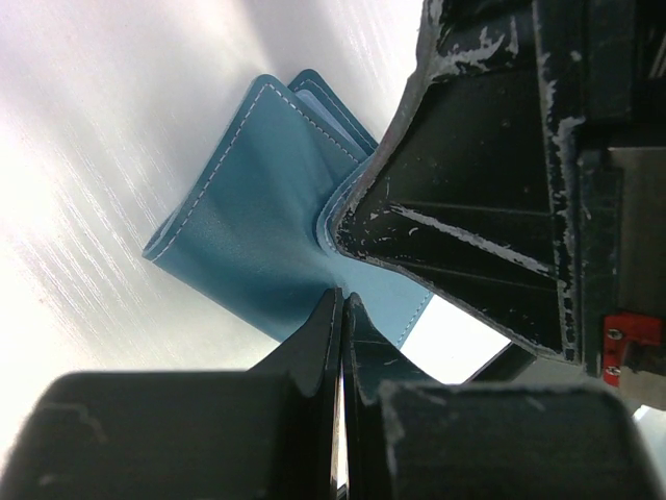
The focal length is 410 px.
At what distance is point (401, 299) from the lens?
0.162 metres

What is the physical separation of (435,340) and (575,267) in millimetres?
139

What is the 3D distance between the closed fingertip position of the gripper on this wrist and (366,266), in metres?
0.017

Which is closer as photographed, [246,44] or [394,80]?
[246,44]

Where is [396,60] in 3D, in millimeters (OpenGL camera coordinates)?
(23, 73, -156)

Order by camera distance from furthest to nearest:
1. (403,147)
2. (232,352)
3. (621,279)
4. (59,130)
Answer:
(232,352), (59,130), (403,147), (621,279)

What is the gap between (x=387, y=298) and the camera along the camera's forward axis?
0.521ft

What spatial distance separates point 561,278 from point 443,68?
0.133 feet

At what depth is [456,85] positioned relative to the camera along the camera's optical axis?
6.9 cm

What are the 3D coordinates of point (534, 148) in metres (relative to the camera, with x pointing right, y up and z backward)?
(0.033, 0.017, -0.068)

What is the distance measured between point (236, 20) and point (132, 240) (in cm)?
7.7

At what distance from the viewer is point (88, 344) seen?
0.128 m

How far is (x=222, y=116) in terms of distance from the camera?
5.19 inches

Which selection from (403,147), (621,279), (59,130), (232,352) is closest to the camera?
(621,279)

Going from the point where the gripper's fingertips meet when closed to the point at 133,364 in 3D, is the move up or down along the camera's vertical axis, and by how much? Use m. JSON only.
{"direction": "down", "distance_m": 0.019}

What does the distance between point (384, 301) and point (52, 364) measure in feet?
0.370

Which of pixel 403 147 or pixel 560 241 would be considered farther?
pixel 403 147

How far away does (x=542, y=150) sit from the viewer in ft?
0.220

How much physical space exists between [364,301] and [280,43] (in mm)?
95

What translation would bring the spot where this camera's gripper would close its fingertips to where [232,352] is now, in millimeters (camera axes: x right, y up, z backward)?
(-40, -19, -2)

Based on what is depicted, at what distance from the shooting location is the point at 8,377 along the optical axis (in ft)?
0.394

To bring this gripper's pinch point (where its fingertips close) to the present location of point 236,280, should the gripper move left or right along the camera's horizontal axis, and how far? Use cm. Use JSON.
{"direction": "left", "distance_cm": 3.4}

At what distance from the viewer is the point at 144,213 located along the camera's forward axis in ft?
0.418

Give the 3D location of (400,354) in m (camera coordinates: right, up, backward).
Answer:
(0.013, -0.023, -0.089)

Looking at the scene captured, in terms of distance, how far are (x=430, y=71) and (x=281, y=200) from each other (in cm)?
7.5

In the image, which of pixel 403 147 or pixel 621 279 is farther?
pixel 403 147

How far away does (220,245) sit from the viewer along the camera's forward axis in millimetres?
126
